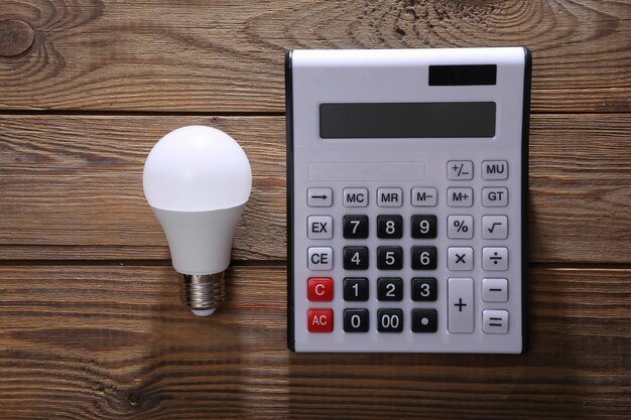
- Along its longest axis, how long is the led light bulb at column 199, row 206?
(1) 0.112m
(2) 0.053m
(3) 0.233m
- 1
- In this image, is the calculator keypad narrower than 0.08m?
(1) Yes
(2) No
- 2
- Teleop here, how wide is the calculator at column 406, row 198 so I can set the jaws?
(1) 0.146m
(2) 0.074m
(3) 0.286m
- 1
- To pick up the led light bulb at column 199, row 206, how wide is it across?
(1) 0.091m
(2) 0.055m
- 2
